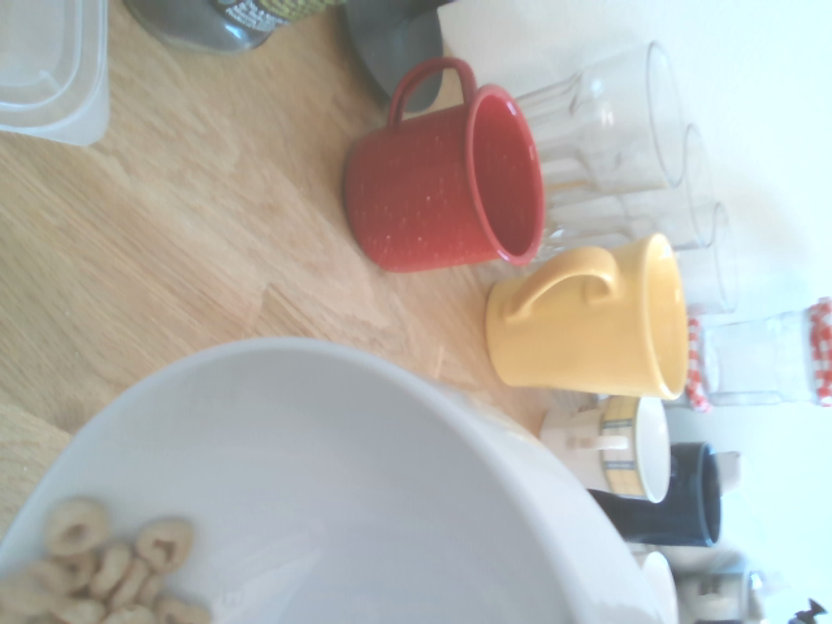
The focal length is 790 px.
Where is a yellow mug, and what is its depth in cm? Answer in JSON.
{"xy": [596, 321], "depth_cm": 46.7}
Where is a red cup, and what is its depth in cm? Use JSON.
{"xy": [443, 187], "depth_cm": 35.9}
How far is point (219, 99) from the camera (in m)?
0.33
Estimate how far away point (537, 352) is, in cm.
50.3
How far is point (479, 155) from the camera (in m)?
0.42
